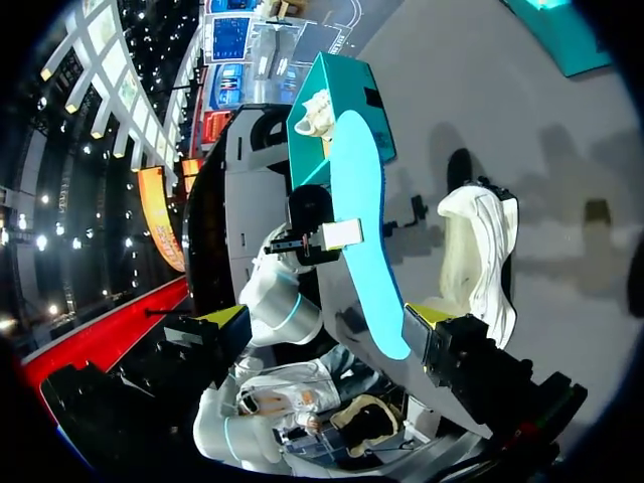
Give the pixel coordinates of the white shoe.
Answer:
(482, 251)

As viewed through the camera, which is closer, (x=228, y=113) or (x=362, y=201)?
(x=362, y=201)

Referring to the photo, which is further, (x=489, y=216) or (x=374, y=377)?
(x=374, y=377)

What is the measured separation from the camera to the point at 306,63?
358.3 cm

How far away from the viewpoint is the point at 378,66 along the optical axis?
1.345 ft

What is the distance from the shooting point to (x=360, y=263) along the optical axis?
0.663ft

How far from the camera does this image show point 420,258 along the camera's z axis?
0.403 meters

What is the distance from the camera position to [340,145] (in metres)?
0.216

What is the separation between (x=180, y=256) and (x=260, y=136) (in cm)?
436.1

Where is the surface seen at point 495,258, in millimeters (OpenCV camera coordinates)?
(191, 30, 184)

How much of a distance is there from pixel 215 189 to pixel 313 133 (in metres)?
2.194

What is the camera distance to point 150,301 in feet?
14.697

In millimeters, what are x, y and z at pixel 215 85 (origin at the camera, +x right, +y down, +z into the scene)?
(-3579, -4746, 5011)

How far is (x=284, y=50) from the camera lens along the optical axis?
12.052ft

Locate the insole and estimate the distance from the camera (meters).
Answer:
(362, 220), 0.190 meters

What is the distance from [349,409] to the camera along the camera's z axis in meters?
1.467

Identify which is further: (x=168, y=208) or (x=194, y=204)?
(x=168, y=208)

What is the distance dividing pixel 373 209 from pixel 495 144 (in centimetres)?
23.8

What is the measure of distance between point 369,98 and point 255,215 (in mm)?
2307
